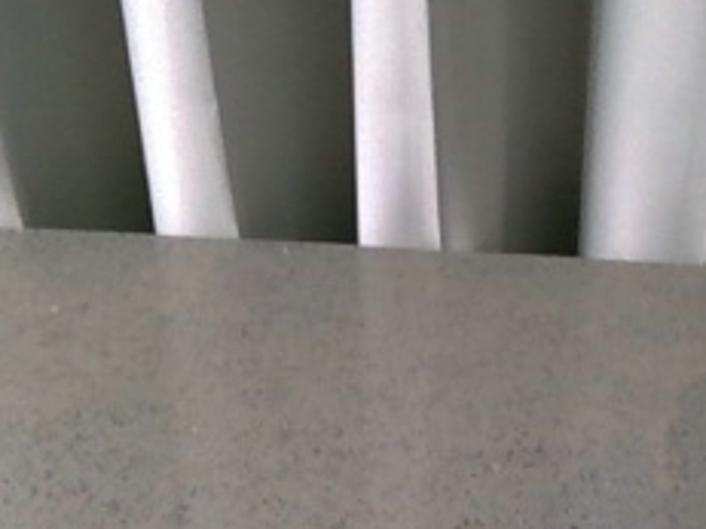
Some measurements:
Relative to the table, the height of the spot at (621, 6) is 145 millimetres.
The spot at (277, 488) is 0 millimetres above the table.
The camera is 305 millimetres above the table.
